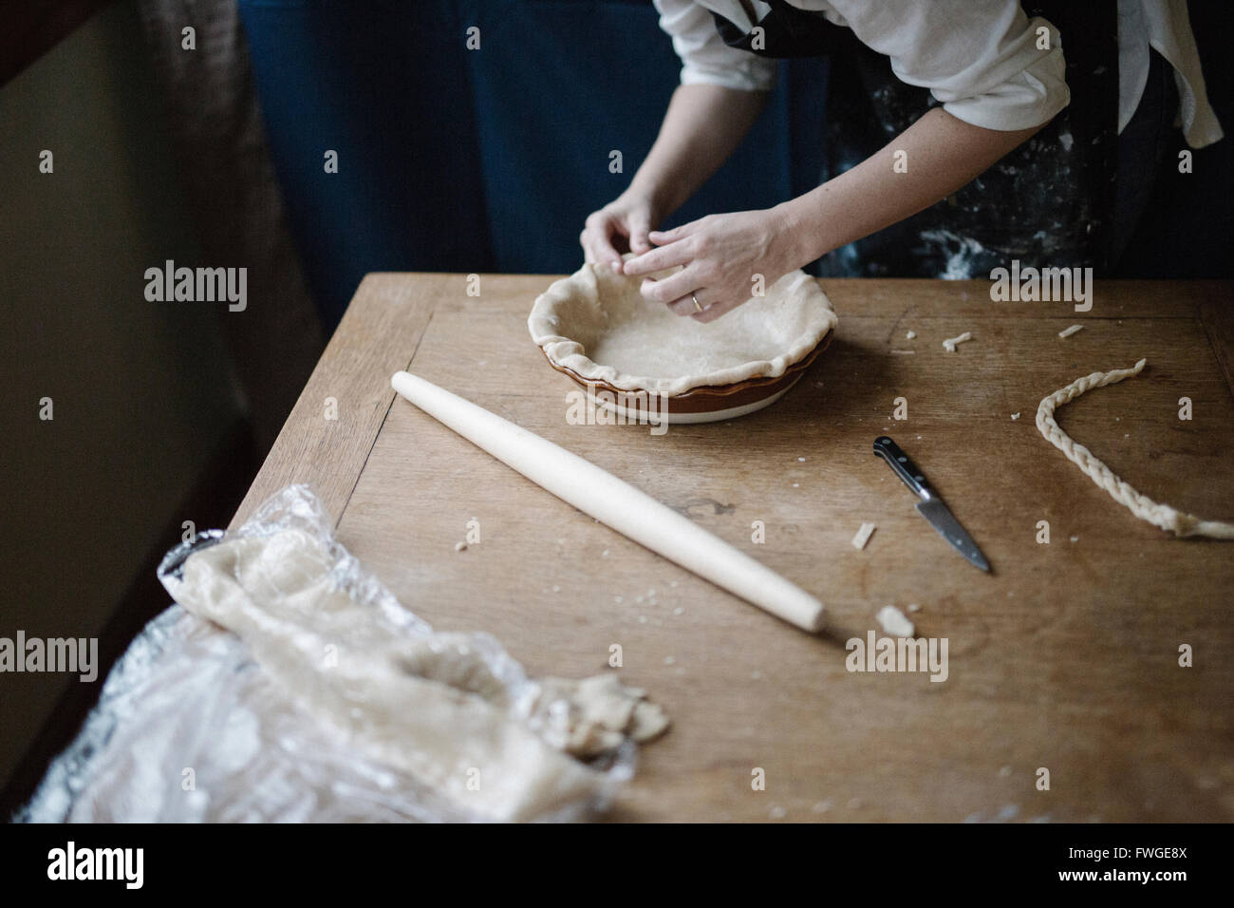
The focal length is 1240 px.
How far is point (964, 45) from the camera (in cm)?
108.3
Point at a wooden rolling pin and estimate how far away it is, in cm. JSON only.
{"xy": [616, 501], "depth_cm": 98.0}
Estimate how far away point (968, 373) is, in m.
1.144
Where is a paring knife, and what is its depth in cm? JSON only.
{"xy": [929, 501], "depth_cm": 100.0}
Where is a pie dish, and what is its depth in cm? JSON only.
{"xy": [678, 345], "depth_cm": 119.8}
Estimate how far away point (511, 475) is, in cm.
106.2
